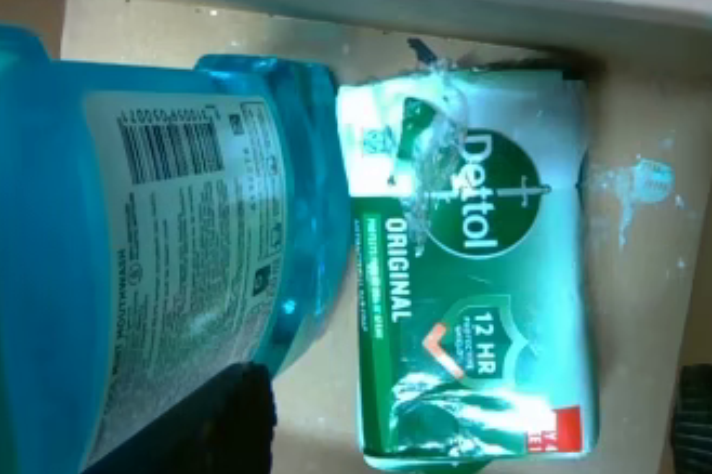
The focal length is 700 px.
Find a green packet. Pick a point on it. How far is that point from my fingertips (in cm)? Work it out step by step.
Where the fingertips would meet: pixel (459, 404), depth ≈ 9.5 cm
Green packet: pixel (464, 139), depth ≈ 14.8 cm
Ahead = object depth - fingertip depth = 14.8 - 9.5 = 5.3 cm
Right of the fingertips ≈ 0.1 cm
Down from the fingertips ≈ -3.6 cm
Total distance = √(ahead² + right² + down²) = √(5.3² + 0.1² + (-3.6)²) = 6.4 cm
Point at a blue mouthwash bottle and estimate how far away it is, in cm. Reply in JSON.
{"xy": [66, 224], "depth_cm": 8.7}
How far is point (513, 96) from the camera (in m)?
0.147
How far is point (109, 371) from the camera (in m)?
0.094
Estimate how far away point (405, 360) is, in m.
0.154
